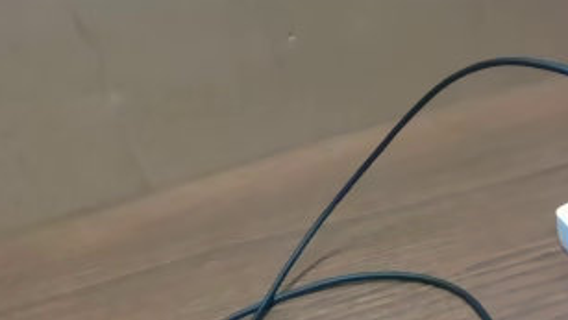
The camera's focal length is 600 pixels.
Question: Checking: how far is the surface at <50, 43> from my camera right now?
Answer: 58.7 centimetres.

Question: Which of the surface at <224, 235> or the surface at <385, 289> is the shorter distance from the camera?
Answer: The surface at <385, 289>.

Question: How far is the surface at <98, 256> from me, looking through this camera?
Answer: 55.5 centimetres.

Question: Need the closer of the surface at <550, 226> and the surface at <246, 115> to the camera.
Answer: The surface at <550, 226>.

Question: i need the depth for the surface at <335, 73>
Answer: 60.6 centimetres.

